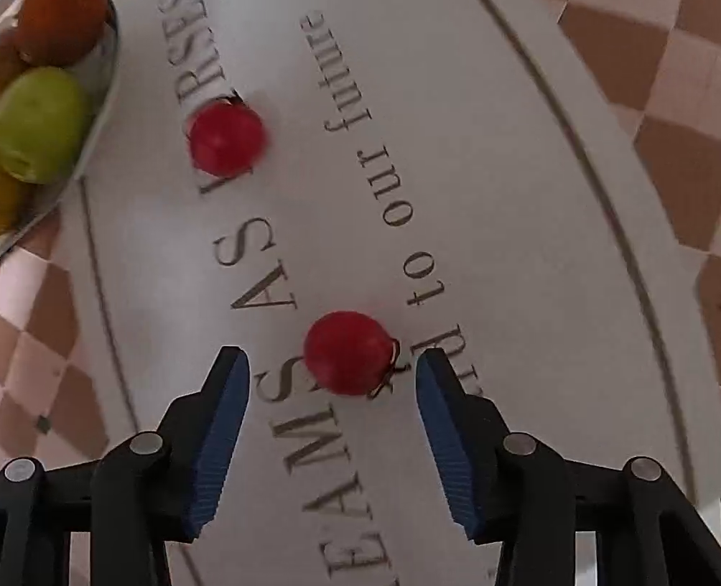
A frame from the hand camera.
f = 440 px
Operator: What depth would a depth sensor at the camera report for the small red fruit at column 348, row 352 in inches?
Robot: 5.7 inches
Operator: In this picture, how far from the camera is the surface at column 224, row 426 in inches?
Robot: 3.7 inches
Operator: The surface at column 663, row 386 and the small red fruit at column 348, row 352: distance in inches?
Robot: 4.7 inches
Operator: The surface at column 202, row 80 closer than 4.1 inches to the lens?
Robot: No
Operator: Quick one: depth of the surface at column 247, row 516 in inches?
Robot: 6.9 inches
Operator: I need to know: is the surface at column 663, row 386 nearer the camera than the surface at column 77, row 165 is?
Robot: Yes
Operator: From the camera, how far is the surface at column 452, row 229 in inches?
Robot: 6.2 inches
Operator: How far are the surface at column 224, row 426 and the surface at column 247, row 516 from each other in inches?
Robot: 4.2 inches
